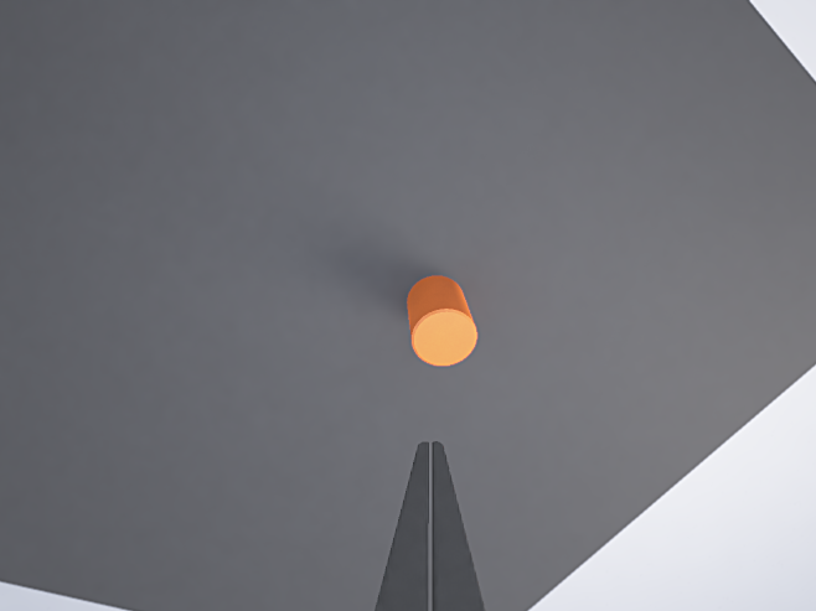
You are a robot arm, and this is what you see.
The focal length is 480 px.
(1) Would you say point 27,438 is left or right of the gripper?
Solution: Left.
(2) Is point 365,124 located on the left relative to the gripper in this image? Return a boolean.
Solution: True
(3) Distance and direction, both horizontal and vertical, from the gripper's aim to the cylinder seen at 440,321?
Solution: 0 cm right, 1 cm up.
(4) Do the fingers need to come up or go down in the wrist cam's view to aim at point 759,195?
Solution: Up.
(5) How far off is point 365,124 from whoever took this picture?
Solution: Roughly 23 cm.
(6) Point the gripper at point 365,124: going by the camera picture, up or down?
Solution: Up.
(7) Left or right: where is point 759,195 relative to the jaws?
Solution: Right.
